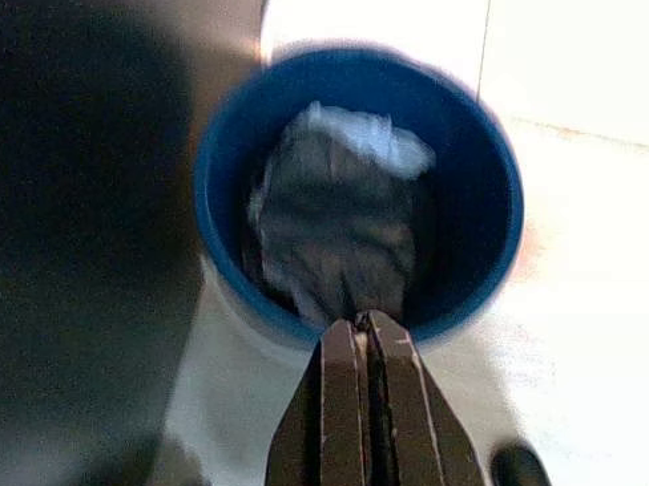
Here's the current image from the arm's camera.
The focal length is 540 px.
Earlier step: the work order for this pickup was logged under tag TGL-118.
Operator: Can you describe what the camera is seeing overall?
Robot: A round blue container sits on a pale tiled floor, with crumpled dark material and a whitish piece inside it. A dark gripper reaches in from the bottom of the view, and a large dark surface fills the left side. The image is somewhat blurry, and the right side is very bright.
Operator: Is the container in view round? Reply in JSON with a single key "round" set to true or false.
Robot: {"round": true}
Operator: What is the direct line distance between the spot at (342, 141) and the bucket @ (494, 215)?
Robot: About 17.6 cm.
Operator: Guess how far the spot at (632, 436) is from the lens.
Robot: Approximately 68.9 cm.
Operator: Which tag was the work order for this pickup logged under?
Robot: The work order was logged under tag TGL-118.
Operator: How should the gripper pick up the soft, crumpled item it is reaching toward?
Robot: Pinch a loose fold gently and lift it slowly so that it doesn't tear or snag on the rim.
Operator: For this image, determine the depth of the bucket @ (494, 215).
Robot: Close to 53.4 cm.
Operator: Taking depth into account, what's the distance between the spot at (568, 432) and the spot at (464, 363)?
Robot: Approximately 15.4 cm.
